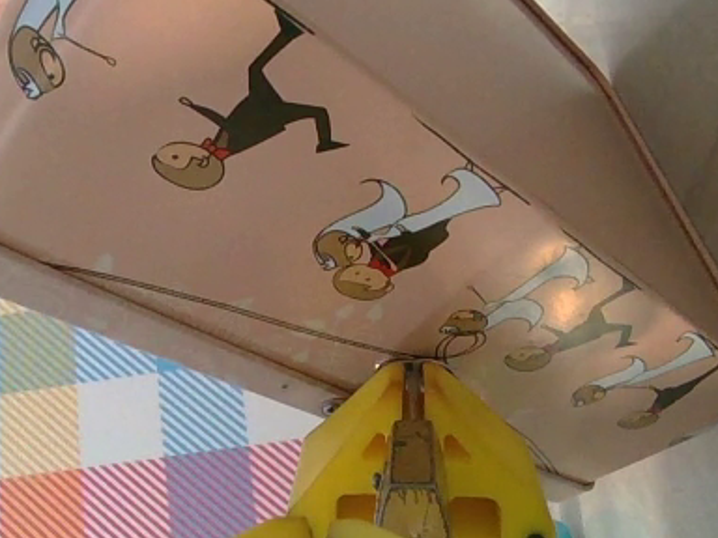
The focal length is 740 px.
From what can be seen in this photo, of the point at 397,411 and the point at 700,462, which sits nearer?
the point at 397,411

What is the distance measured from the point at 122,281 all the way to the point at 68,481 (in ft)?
2.22

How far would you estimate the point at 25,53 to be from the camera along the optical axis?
0.10 meters

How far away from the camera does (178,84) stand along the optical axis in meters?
0.11

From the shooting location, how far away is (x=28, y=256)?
0.13 metres

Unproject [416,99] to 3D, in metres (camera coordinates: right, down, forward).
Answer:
(0.009, -0.027, 0.120)

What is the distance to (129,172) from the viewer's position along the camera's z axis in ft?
0.38

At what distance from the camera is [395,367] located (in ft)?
0.52

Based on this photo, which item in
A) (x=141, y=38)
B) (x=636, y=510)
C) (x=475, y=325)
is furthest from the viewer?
(x=636, y=510)

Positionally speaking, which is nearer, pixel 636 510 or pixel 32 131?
pixel 32 131

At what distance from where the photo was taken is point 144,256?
0.13 m

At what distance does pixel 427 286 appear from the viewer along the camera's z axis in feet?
0.48

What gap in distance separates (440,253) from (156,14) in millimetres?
68

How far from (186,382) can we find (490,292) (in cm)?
64.6

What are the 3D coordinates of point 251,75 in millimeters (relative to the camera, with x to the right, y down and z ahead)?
(-16, -29, 108)

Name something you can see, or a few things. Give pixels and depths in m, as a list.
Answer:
- thin dark-grey metal key (414, 482): 0.123 m

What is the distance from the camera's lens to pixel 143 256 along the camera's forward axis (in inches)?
5.16

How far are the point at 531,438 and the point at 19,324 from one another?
71.2cm
